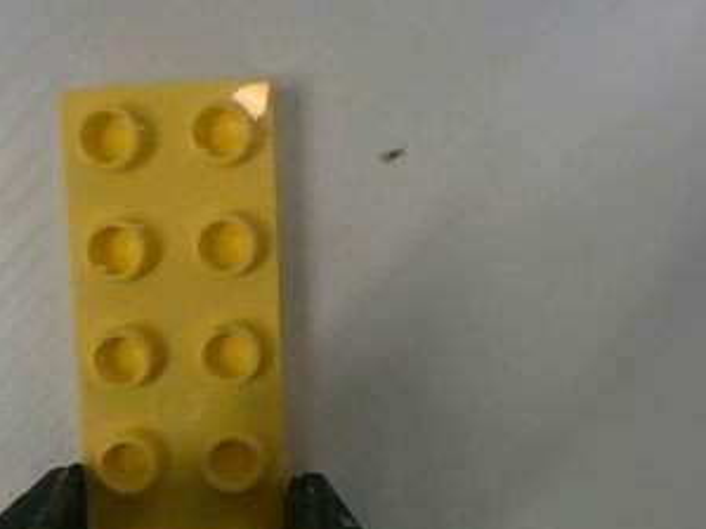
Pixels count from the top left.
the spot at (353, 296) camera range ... 14.4 cm.
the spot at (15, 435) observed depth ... 14.0 cm.
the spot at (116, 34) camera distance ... 13.9 cm.
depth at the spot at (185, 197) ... 13.2 cm.
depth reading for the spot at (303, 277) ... 14.3 cm.
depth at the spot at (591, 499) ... 14.9 cm.
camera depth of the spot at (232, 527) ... 13.4 cm.
